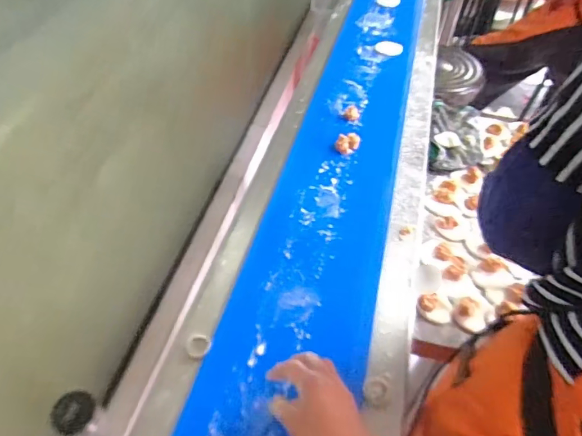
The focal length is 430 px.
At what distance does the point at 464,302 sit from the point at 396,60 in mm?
548

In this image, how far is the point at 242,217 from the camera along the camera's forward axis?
664 millimetres

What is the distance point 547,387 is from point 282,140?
556mm

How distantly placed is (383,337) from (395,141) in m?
0.369

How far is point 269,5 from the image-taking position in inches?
49.44

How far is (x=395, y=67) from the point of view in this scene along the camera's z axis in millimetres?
894

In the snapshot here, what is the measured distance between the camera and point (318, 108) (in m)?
0.831

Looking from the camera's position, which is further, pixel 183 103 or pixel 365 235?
pixel 183 103

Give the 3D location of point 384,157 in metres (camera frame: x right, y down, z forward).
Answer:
(0.159, -0.103, 0.735)

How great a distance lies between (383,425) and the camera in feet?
1.526

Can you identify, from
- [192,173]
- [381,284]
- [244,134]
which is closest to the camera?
[381,284]

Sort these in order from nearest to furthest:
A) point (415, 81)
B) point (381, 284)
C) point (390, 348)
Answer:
point (390, 348) → point (381, 284) → point (415, 81)

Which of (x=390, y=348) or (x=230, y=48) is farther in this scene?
(x=230, y=48)

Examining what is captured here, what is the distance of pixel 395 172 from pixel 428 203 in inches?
3.06

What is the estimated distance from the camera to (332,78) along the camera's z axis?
89.2 centimetres

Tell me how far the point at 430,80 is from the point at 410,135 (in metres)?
0.190

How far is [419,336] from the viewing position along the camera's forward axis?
0.591 m

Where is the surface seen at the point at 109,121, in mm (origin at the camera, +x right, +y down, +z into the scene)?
(-287, -153, 687)

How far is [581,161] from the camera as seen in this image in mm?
324

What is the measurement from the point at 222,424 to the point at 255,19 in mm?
1026

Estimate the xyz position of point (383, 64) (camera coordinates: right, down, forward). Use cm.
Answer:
(19.4, -32.1, 90.7)

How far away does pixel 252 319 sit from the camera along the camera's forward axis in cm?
54.9

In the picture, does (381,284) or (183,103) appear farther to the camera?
(183,103)
